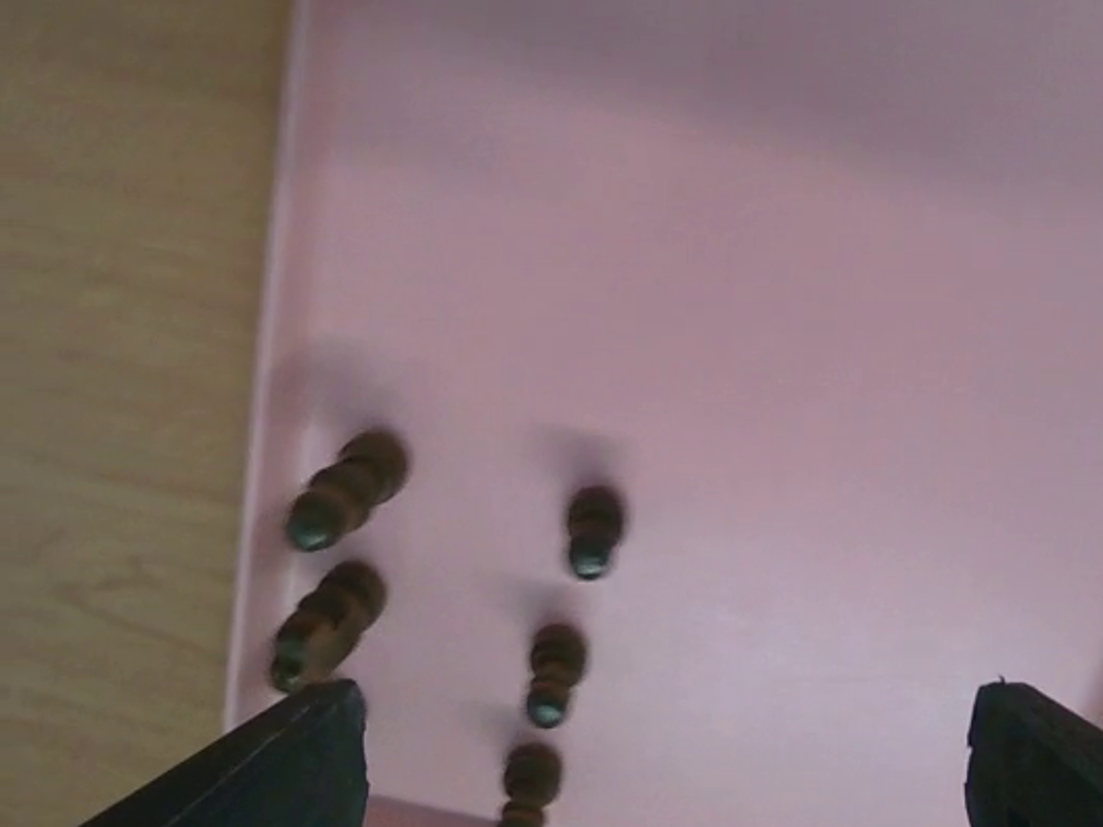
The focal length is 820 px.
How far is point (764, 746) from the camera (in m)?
0.21
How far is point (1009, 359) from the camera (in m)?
0.18
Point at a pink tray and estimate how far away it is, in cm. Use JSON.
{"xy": [909, 252], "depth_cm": 17.9}
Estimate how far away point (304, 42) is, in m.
0.16
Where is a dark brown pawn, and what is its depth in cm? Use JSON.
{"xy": [369, 472], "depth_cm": 18.0}
